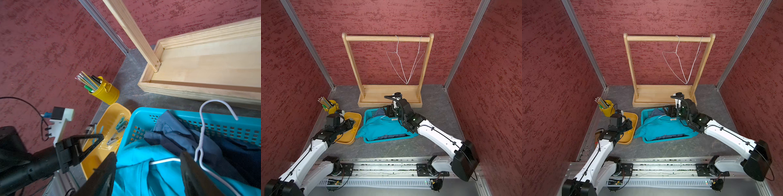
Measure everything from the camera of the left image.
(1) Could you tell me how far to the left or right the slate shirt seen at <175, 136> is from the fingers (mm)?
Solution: 59 mm right
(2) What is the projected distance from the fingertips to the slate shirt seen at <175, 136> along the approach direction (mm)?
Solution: 111 mm
